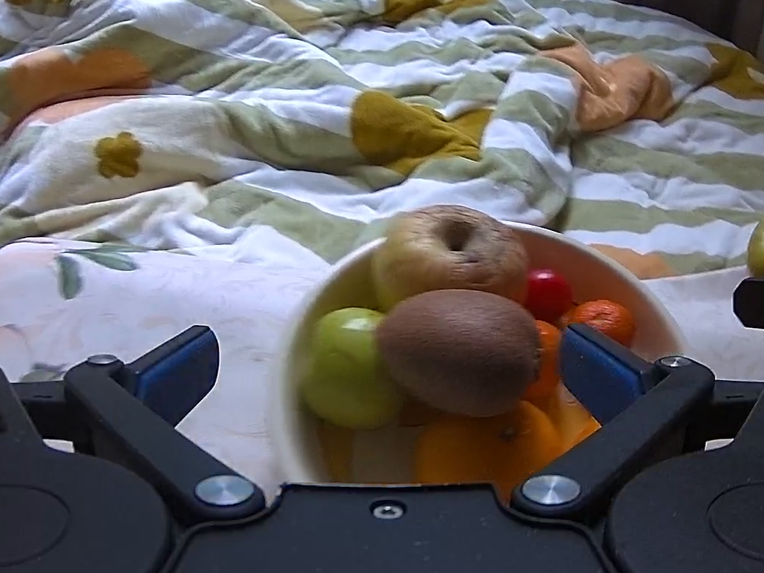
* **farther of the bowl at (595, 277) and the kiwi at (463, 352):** the bowl
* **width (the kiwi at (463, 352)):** 2.2in
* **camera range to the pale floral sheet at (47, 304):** 11.2in
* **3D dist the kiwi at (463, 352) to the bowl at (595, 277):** 5.1in
